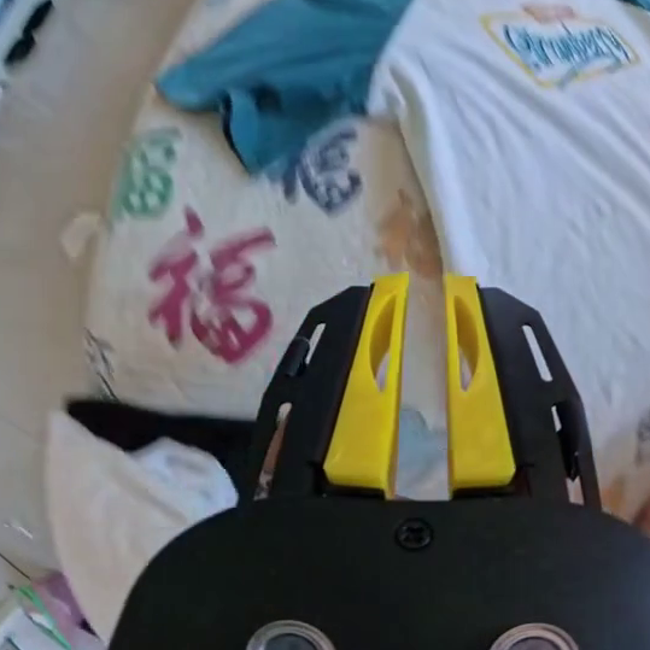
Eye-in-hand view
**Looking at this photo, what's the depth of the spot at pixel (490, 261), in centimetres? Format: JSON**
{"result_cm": 28.8}

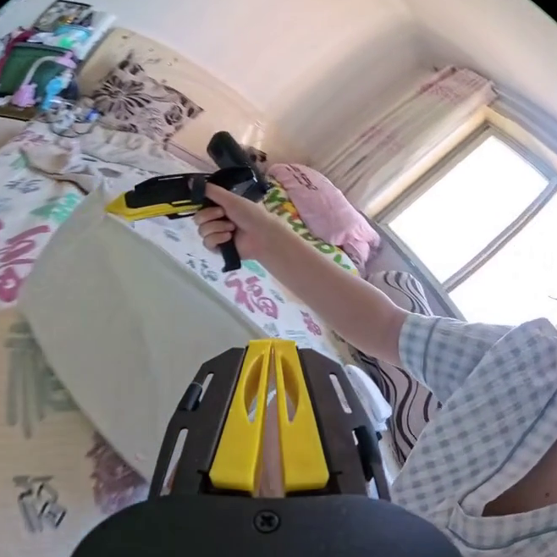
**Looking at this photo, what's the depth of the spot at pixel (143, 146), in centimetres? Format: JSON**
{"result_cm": 117.9}

